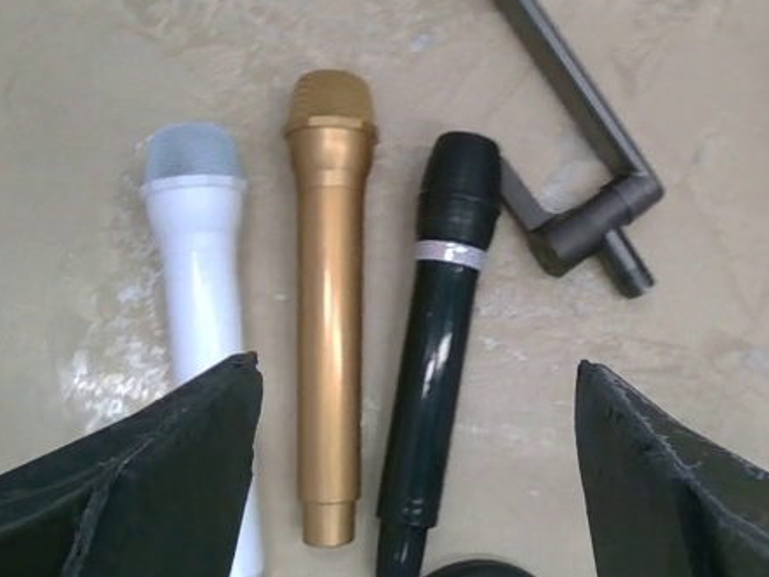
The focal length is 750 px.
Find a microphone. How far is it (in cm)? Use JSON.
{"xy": [331, 115], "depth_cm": 36.7}
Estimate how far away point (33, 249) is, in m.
0.36
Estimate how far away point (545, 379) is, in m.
0.42
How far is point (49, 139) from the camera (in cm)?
37.4
